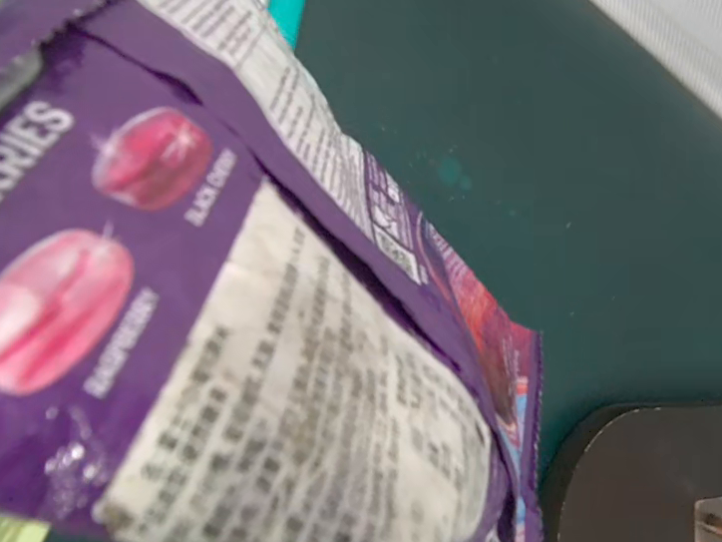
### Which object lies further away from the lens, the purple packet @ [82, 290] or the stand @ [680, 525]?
The stand is deeper.

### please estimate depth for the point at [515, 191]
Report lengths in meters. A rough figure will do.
About 0.36 m from the camera.

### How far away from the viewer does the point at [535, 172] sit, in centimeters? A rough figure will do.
It's about 37 cm away.

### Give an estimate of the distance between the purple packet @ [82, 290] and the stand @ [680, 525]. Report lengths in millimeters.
Roughly 400 mm.

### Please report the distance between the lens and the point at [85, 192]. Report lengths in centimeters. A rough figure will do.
Estimated at 7 cm.

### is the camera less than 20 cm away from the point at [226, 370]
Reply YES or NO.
YES

